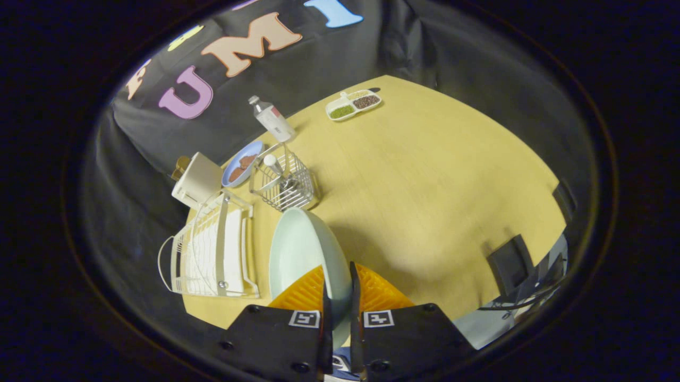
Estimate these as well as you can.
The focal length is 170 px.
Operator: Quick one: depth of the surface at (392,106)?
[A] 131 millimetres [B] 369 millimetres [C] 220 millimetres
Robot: B
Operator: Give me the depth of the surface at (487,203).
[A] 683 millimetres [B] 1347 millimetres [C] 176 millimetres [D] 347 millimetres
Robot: C
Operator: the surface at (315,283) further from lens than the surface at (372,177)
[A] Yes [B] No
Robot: B
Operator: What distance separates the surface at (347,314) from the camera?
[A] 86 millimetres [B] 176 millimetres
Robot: A
